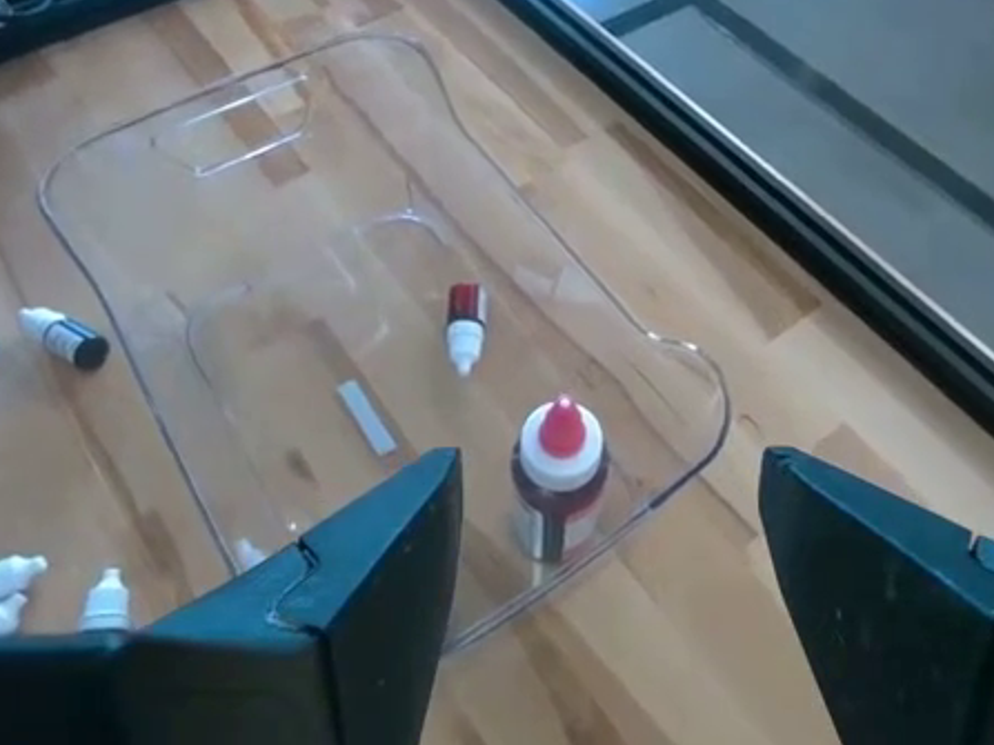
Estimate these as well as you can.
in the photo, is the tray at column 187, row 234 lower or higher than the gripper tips higher
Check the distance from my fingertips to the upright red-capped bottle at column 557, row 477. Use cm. roughly 12.4 cm
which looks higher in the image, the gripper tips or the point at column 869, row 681 the gripper tips
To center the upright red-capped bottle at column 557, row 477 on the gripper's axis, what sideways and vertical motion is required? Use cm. left: 1.2 cm / down: 5.9 cm
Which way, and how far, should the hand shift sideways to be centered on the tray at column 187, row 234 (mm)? left: 218 mm
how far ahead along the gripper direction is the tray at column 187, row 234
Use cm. roughly 30.4 cm
